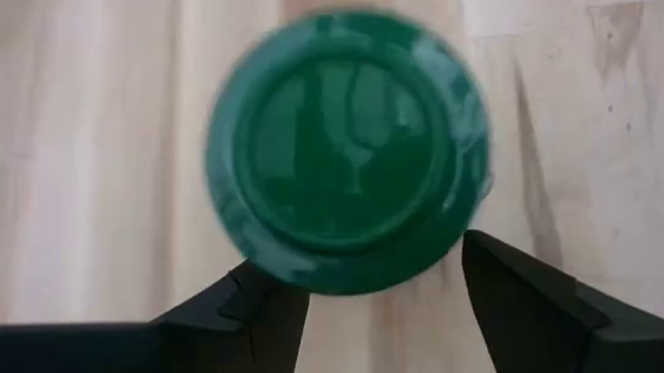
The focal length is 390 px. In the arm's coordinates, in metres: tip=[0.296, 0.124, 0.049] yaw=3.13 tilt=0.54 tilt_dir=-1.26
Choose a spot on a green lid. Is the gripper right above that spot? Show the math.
Green lid: pixel (345, 151)
Where the gripper would land: (391, 243)
Error right in the picture ≈ -0.002 m
Error up in the picture ≈ 0.015 m
Picture right, in the arm's axes = (cos(yaw), sin(yaw)) = (cos(3.13), sin(3.13)) = (-1.000, 0.012)
Picture up, in the arm's axes = (-sin(yaw), cos(yaw)) = (-0.012, -1.000)
Move = error right × picture right + error up × picture up = -0.002 × (-1.000, 0.012) + 0.015 × (-0.012, -1.000) = (0.002, -0.015) m
Goal = tip + move = (0.296, 0.124) + (0.002, -0.015) = (0.298, 0.109) m
Length of the move = √(0.002² + (-0.015)²) = 0.015 m
Lined up (within 0.02 m)? 0.015 < 0.02, so yes
